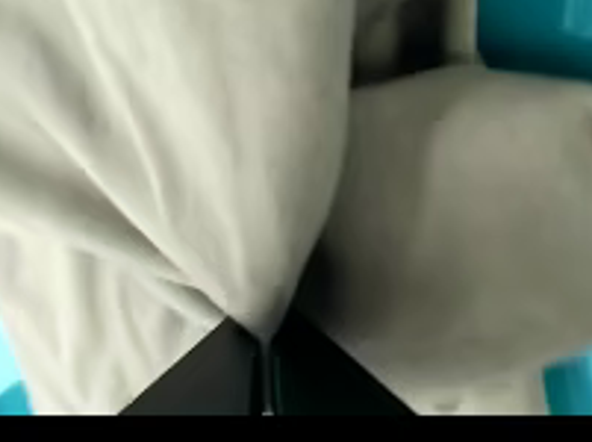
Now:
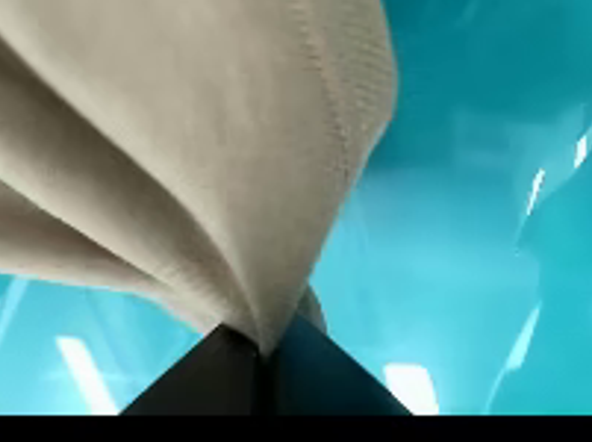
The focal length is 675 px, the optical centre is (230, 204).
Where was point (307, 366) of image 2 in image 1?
on the gripper
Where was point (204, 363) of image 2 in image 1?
on the gripper
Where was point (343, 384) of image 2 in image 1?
on the gripper
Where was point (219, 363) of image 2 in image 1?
on the gripper
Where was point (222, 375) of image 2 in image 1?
on the gripper
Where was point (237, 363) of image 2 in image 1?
on the gripper
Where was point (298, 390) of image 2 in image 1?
on the gripper
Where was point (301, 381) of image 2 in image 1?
on the gripper
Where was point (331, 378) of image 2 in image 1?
on the gripper
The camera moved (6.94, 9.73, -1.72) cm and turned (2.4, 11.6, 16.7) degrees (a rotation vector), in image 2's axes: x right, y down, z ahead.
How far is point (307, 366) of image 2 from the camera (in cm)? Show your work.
In image 1: it moves with the camera, so can't triangulate
Depth by eye ≈ 14.6 cm
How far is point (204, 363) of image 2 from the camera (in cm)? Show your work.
In image 1: it moves with the camera, so can't triangulate
Depth by eye ≈ 14.7 cm
